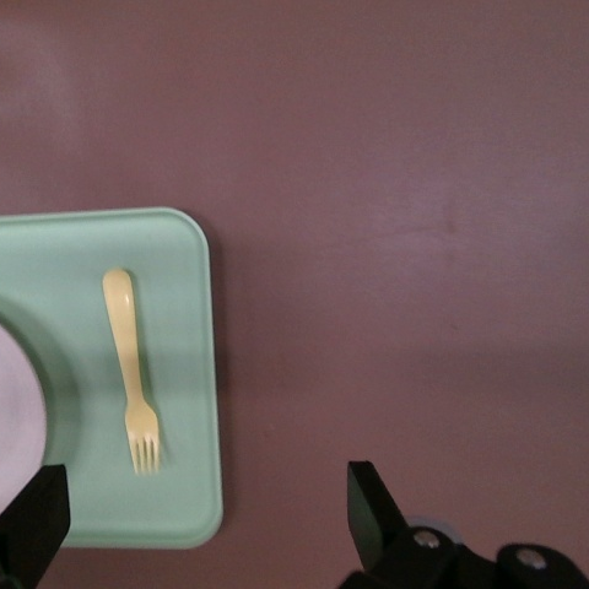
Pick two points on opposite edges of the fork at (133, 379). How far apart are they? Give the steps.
Actual size ≈ 16.3 cm
Edges: (116, 269), (149, 472)
Size in pixels = √((149 − 116)² + (472 − 269)²) = 206 px
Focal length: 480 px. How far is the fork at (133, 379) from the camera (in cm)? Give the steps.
Depth = focal length × actual size ÷ size in pixels = 480 × 16.3 ÷ 206 = 38.0 cm
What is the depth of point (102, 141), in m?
0.36
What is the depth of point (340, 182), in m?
0.34
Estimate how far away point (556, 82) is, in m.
0.33
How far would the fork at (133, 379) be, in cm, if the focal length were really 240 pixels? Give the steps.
Depth = focal length × actual size ÷ size in pixels = 240 × 16.3 ÷ 206 = 19.0 cm
